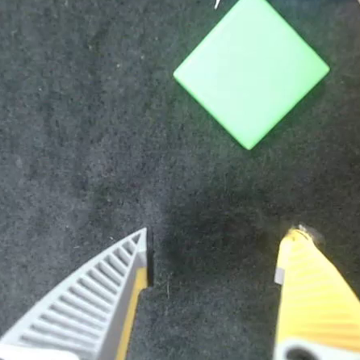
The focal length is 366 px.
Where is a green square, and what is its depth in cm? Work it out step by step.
Pixel: (251, 70)
Endpoints: (208, 111), (291, 28)
Span in pixels = √((291 - 208)² + (111 - 28)²) = 117 px
Real span ≈ 3.5 cm
Depth = focal length × real span / span in pixels = 366 × 3.5 / 117 = 10.9 cm
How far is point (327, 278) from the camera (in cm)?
10.0
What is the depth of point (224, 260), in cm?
13.2
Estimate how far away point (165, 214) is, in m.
0.131
